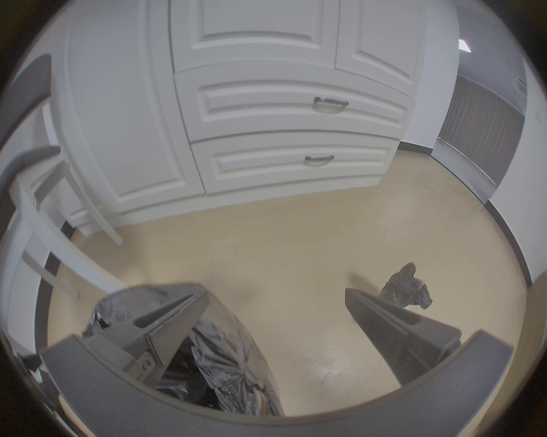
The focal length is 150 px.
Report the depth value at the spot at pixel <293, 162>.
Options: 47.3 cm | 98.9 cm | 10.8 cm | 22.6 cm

47.3 cm

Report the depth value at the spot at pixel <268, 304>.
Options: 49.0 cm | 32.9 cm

32.9 cm

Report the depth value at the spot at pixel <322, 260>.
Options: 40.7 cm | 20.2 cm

40.7 cm

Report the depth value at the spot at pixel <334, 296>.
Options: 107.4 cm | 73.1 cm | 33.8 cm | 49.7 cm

33.8 cm

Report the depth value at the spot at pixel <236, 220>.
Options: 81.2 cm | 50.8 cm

50.8 cm

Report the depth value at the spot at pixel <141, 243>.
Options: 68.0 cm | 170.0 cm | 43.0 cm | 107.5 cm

43.0 cm

